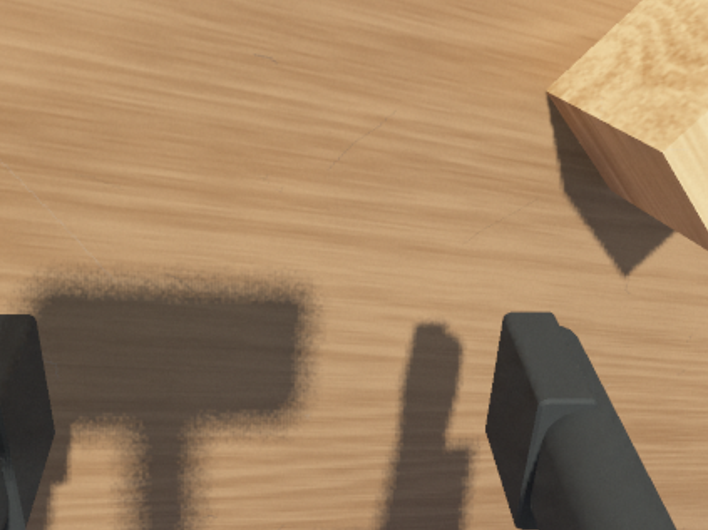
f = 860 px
Distance to the point at x=677, y=276 exceeds distance to the point at x=193, y=293 by how much in inches? Digits only. 2.3
Checking: how far is the point at x=399, y=229 from the cube at x=702, y=109 in inches? Digits only. 2.5
Tell me the distance between the camera and the point at x=399, y=229. Use inches. Digits only. 7.4
The cube at x=702, y=109 is how far from the camera in inches? Digits only. 6.2
Measure the point at x=317, y=104 to the point at x=193, y=293, straight line. Use inches. Digits only. 1.8
